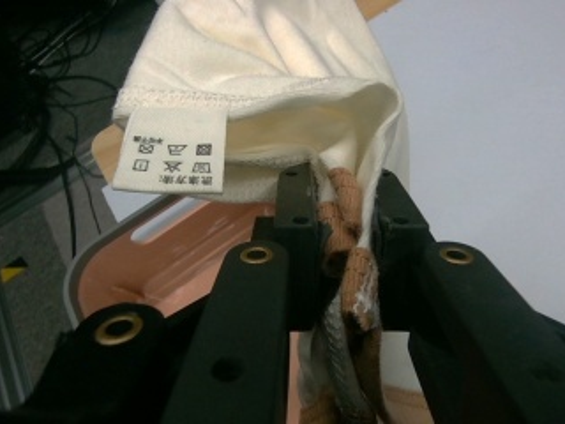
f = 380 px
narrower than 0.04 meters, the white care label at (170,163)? yes
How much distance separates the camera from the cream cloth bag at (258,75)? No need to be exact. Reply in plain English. The distance from the camera to the cream cloth bag at (258,75) is 11 centimeters.
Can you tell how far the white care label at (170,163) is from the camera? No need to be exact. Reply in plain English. The z-distance from the camera to the white care label at (170,163) is 9 centimeters.
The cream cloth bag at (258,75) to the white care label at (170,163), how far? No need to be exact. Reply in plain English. From the cream cloth bag at (258,75) to the white care label at (170,163) it is 4 centimeters.
